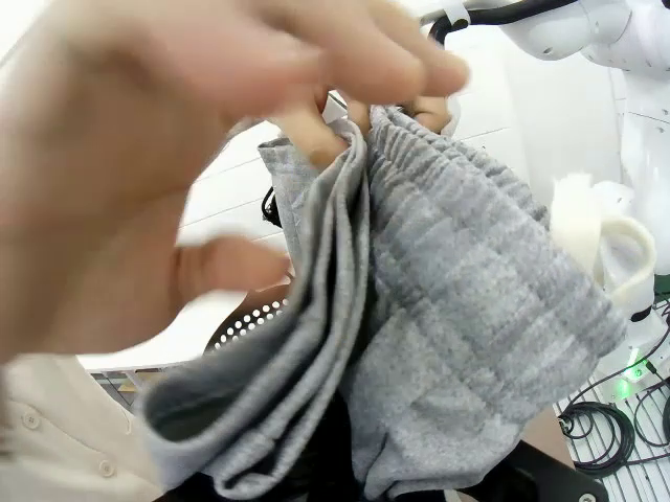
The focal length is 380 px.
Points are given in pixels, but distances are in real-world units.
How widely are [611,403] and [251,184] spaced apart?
5.383 feet

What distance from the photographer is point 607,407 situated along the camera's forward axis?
1.936ft

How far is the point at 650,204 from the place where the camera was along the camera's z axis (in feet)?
1.449

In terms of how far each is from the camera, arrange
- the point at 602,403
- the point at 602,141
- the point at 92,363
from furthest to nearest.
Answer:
1. the point at 602,141
2. the point at 92,363
3. the point at 602,403

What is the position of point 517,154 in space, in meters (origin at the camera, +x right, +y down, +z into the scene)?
(0.843, -0.471, 1.555)

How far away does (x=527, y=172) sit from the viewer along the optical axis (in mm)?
1579

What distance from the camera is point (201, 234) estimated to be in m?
1.899

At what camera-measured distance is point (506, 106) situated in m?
1.477

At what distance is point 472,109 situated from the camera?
1519mm

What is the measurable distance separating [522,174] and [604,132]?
19.60 inches

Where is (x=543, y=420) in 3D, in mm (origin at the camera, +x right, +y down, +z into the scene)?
(346, 270, 516)

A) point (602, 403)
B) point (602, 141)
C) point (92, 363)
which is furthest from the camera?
point (602, 141)

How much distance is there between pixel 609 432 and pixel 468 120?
1.383 metres

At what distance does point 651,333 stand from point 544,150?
1.183m

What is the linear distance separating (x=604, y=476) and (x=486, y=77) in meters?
1.539

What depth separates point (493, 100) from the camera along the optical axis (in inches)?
58.31

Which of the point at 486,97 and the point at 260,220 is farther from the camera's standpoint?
the point at 260,220

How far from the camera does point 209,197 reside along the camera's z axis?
1805mm

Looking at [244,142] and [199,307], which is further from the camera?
[244,142]

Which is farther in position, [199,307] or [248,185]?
[248,185]

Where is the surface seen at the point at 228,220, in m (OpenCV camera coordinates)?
(-0.526, -0.184, 1.842)

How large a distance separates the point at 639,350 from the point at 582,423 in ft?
0.635

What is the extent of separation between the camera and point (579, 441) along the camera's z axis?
561 millimetres
